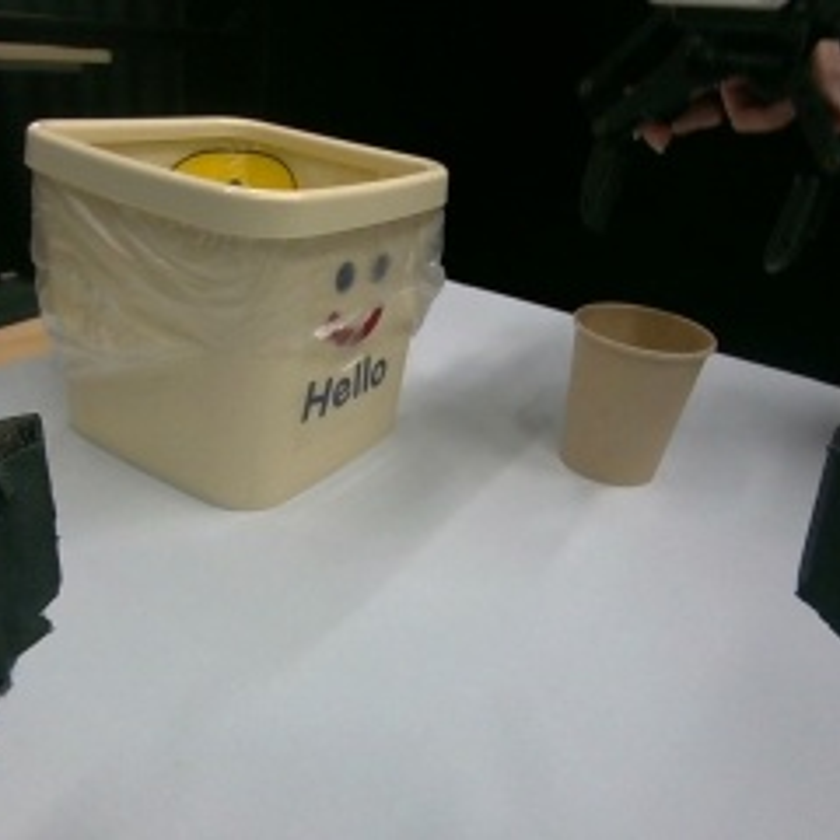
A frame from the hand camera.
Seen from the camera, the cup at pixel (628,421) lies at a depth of 38.5 centimetres.
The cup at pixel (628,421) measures 5.4 centimetres across.
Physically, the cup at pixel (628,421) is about 10.0 centimetres in length.
